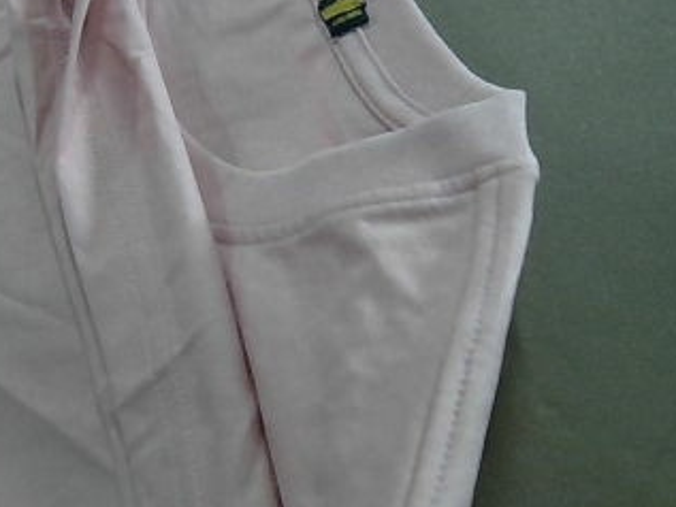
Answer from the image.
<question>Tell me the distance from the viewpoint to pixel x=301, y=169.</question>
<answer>around 10.0 in</answer>
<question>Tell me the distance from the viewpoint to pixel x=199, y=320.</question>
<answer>around 9.6 in</answer>
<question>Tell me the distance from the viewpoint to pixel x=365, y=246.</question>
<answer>around 9.4 in</answer>
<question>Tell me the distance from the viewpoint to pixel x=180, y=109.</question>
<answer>around 10.8 in</answer>
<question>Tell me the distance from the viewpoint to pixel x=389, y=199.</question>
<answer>around 9.5 in</answer>
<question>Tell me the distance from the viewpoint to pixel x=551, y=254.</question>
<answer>around 9.7 in</answer>
